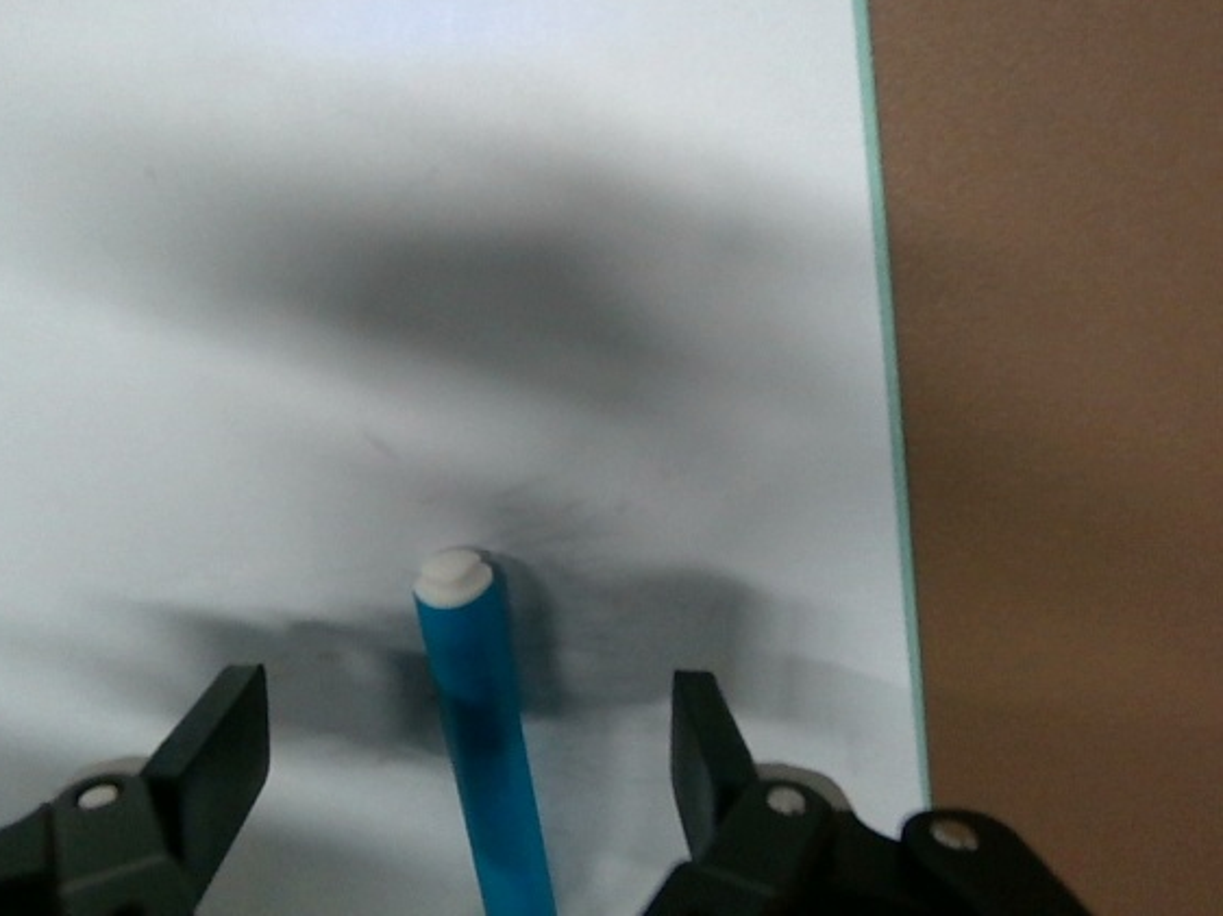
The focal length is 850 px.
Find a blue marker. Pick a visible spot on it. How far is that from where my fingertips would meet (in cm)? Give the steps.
Where the fingertips would meet: pixel (476, 704), depth ≈ 16.4 cm
Blue marker: pixel (462, 605), depth ≈ 15.8 cm
Forward = object depth - fingertip depth = 15.8 - 16.4 = -0.6 cm
Right of the fingertips ≈ -0.2 cm
Down from the fingertips ≈ -2.1 cm
Distance = √(forward² + right² + down²) = √((-0.6)² + (-0.2)² + (-2.1)²) = 2.2 cm
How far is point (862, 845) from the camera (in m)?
0.107
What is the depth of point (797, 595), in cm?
17.0
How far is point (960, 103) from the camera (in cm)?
14.8
